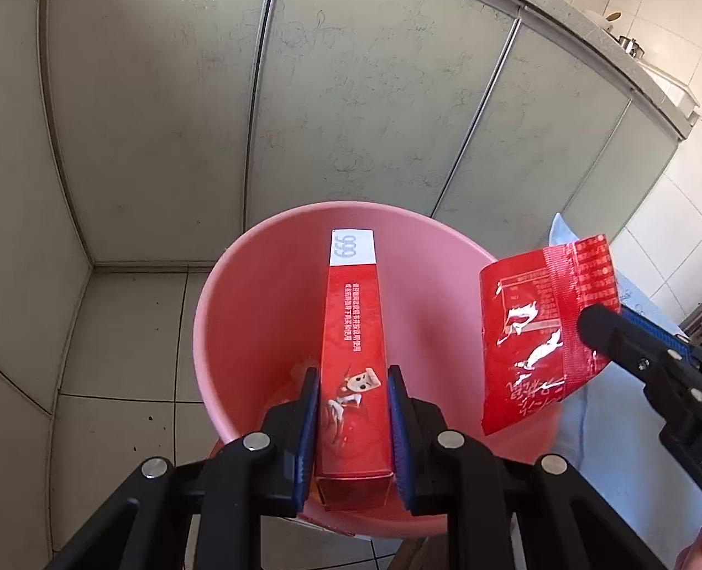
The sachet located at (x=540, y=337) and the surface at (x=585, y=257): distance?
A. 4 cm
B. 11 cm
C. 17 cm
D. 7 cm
A

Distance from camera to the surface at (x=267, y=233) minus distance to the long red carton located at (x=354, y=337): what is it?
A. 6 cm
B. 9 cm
B

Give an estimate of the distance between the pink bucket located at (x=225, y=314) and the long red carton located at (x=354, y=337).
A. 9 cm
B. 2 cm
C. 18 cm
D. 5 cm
A

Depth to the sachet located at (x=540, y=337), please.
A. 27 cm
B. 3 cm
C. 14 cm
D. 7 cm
C

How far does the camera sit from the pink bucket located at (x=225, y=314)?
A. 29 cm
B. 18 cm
B

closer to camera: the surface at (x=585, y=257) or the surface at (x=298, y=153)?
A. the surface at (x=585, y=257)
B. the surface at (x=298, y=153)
A

